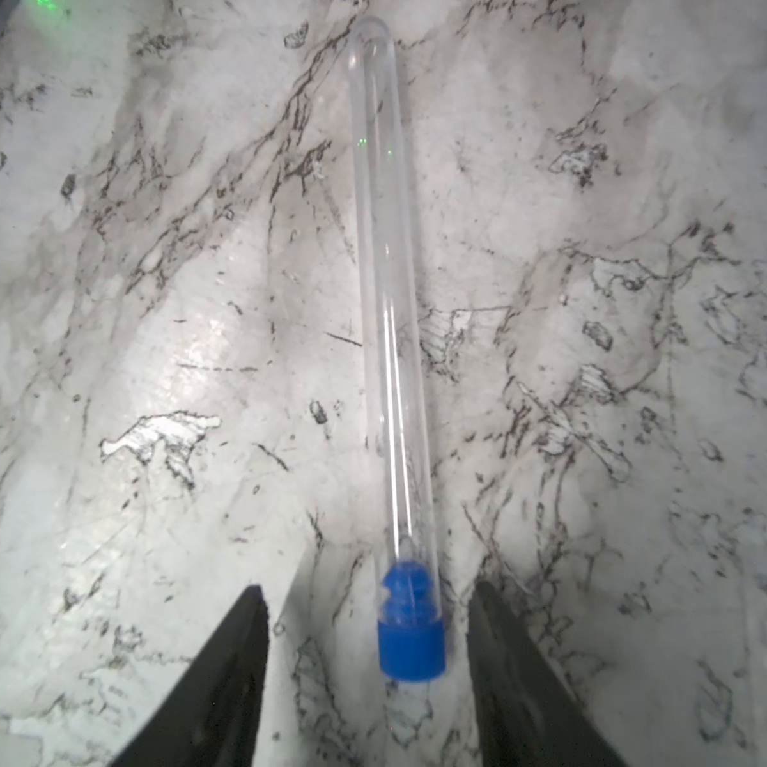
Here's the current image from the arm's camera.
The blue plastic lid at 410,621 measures 1.5 centimetres across.
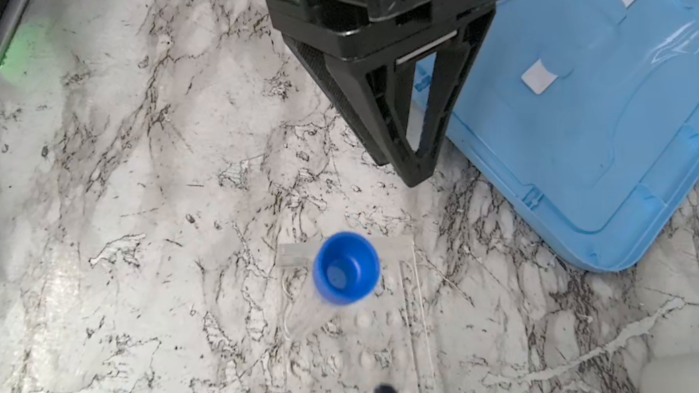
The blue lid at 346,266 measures 1.8 centimetres across.
